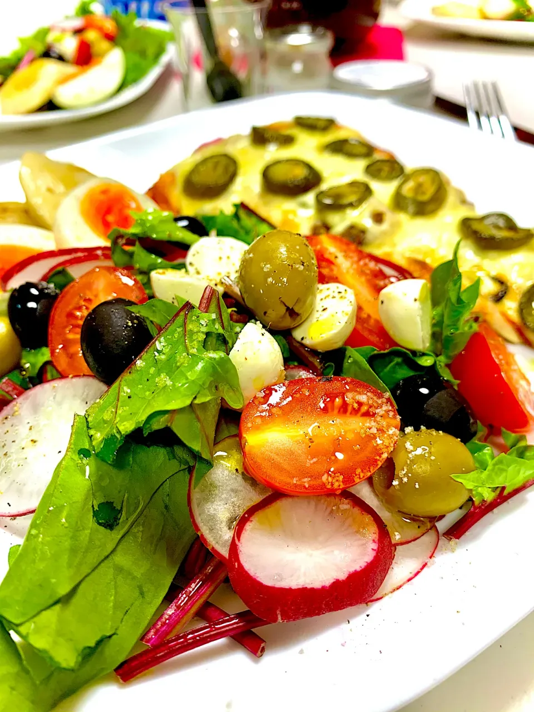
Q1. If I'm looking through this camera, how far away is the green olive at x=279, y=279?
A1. About 19.3 cm

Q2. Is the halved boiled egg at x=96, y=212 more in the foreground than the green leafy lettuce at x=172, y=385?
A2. No

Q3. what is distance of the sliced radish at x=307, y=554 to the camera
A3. About 16.5 cm

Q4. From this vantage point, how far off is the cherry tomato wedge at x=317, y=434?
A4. About 17.1 cm

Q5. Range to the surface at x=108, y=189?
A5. About 26.4 cm

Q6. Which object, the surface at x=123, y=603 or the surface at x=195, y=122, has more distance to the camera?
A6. The surface at x=195, y=122

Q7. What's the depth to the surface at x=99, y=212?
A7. About 25.8 cm

